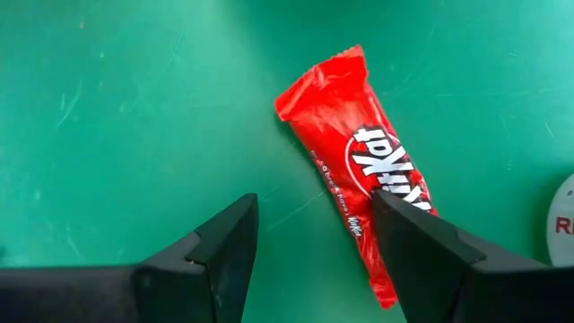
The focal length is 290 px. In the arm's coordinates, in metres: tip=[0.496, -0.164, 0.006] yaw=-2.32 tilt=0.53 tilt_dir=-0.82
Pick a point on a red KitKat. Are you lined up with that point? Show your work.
Red KitKat: at (363, 170)
Spot straight below the gripper: (313, 210)
Error right in the picture ≈ 0.017 m
Error up in the picture ≈ 0.014 m
Picture right, in the arm's axes = (cos(yaw), sin(yaw)) = (cos(-2.32), sin(-2.32)) = (-0.681, -0.732)
Picture up, in the arm's axes = (-sin(yaw), cos(yaw)) = (0.732, -0.681)
Move = error right × picture right + error up × picture up = 0.017 × (-0.681, -0.732) + 0.014 × (0.732, -0.681) = (-0.001, -0.022) m
Goal = tip + move = (0.496, -0.164) + (-0.001, -0.022) = (0.495, -0.186) m
Length of the move = √((-0.001)² + (-0.022)²) = 0.022 m
Lined up (within 0.02 m)? 0.022 ≥ 0.02, so no
